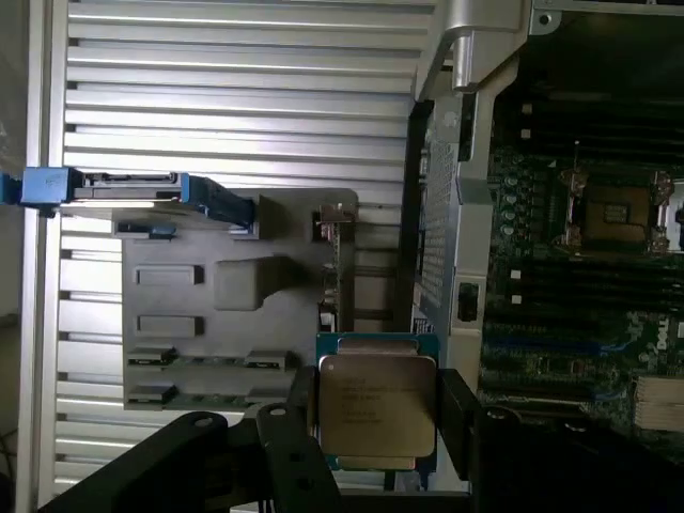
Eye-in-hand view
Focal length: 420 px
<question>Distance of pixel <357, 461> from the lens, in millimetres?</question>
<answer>138</answer>
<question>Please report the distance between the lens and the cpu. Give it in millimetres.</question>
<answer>137</answer>
